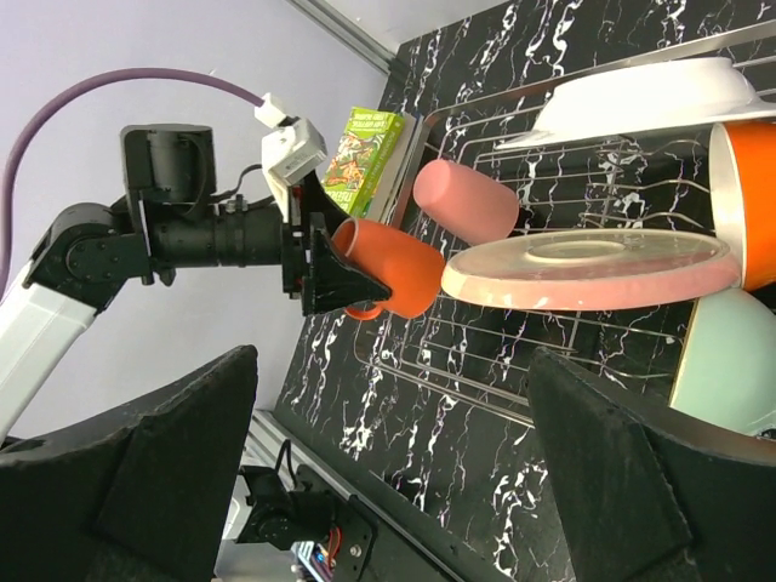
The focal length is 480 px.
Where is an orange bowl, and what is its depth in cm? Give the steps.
Location: (742, 148)
Edge pixels: (742, 124), (742, 280)
Size in the image = 280 − 124 = 156 px
Actual size ≈ 9.5 cm
Depth = focal length × actual size ÷ size in the image = 480 × 9.5 ÷ 156 = 29.2 cm
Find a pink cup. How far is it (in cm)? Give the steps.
Location: (467, 203)
Edge pixels: (417, 176), (512, 228)
Size in the image = √((512 − 417)² + (228 − 176)²) = 108 px
Actual size ≈ 12.0 cm
Depth = focal length × actual size ÷ size in the image = 480 × 12.0 ÷ 108 = 53.3 cm
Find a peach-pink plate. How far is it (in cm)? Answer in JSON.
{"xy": [583, 269], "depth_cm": 30.2}
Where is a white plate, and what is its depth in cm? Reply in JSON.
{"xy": [691, 91], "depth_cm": 28.8}
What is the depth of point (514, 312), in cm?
53.4
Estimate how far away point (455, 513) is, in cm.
51.6
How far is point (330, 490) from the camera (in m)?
0.66
